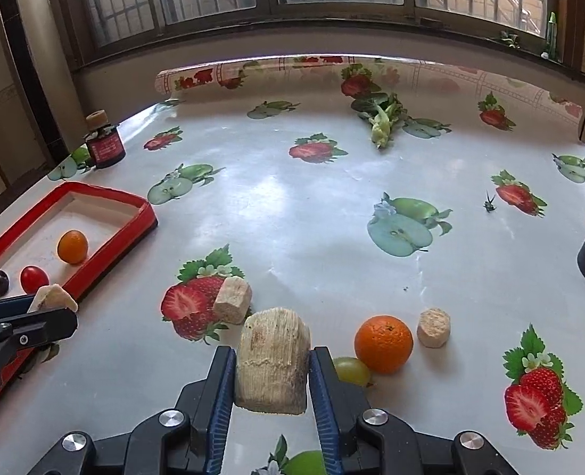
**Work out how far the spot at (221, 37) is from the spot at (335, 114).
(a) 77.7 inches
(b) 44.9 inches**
b

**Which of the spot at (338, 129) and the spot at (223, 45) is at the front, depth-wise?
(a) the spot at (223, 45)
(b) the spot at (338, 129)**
b

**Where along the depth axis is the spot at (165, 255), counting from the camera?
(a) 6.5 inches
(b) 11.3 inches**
b

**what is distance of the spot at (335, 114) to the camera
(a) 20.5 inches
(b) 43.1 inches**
a

